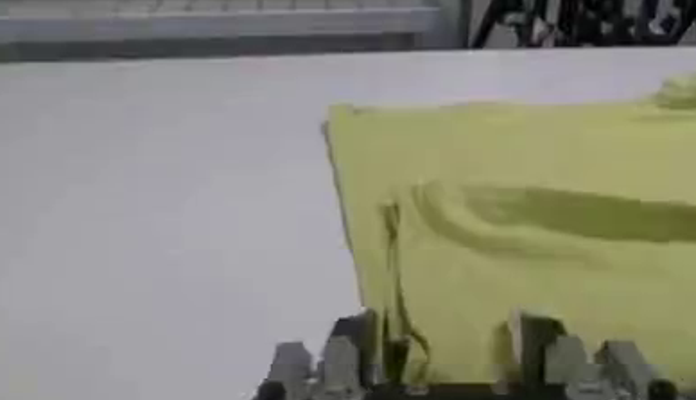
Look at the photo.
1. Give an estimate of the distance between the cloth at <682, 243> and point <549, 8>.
929 mm
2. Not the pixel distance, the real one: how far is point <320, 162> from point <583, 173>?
162 mm
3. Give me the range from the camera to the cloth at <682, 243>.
279 mm
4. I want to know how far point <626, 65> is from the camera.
540 mm
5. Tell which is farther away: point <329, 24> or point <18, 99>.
Point <329, 24>
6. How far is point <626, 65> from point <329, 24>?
552 mm
